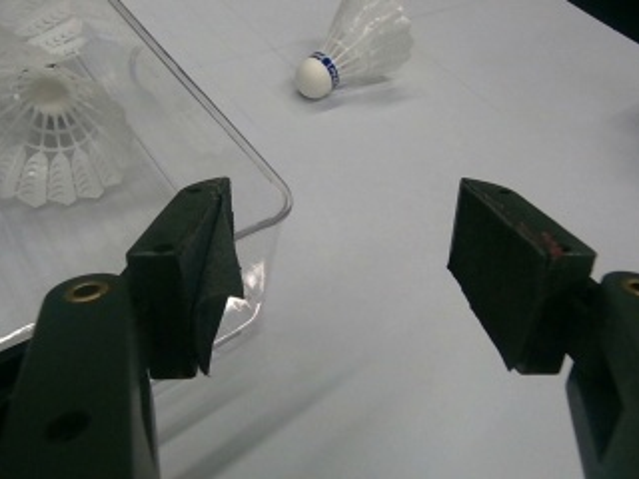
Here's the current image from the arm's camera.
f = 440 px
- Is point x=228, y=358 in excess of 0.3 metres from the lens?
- Nope
